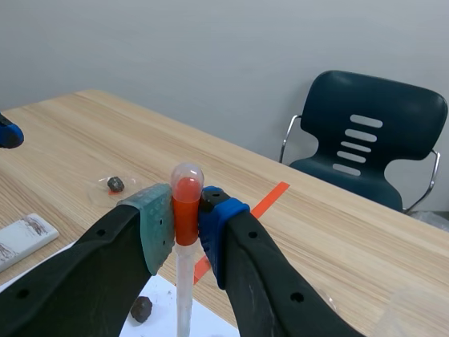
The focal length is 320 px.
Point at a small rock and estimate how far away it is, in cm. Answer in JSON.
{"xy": [142, 306], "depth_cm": 36.2}
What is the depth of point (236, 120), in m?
1.250
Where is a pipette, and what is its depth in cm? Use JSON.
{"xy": [184, 213], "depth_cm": 12.0}
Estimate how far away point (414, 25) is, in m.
1.025
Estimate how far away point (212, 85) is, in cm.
115.5
